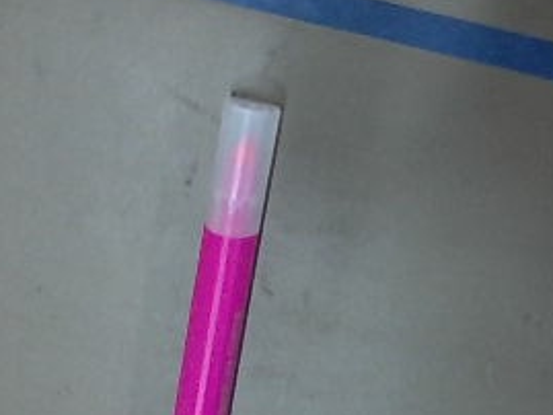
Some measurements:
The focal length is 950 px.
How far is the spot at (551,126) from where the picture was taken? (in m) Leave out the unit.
0.253
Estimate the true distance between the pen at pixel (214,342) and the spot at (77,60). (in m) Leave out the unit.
0.086
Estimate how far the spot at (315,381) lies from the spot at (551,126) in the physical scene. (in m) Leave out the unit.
0.102
